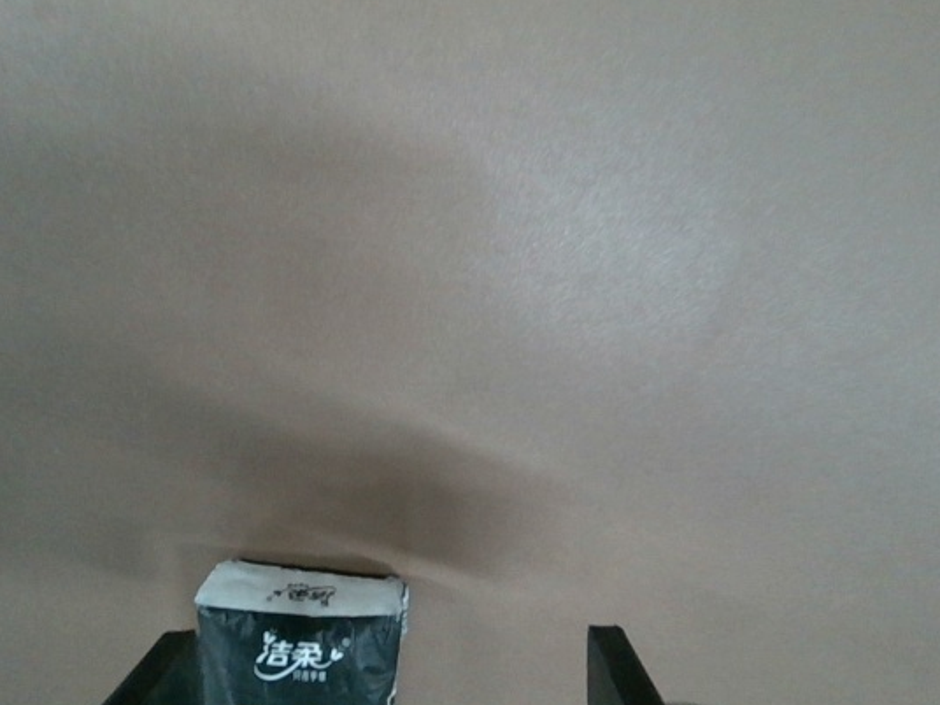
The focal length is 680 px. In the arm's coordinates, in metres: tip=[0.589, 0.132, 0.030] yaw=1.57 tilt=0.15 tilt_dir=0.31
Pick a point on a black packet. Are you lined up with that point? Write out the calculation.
Black packet: at (297, 642)
Where the gripper would land: (394, 613)
Gap right in the picture ≈ -0.024 m
Gap up in the picture ≈ -0.003 m
Picture right, in the arm's axes = (cos(yaw), sin(yaw)) = (cos(1.57), sin(1.57)) = (0.001, 1.000)
Picture up, in the arm's axes = (-sin(yaw), cos(yaw)) = (-1.000, 0.001)
Move = gap right · picture right + gap up · picture up = -0.024 · (0.001, 1.000) + (-0.003) · (-1.000, 0.001) = (0.003, -0.024) m
New position = tip + move = (0.589, 0.132) + (0.003, -0.024) = (0.592, 0.108) m
Distance to move = √(0.003² + (-0.024)²) = 0.024 m
Lined up (within 0.02 m)? 0.024 ≥ 0.02, so no
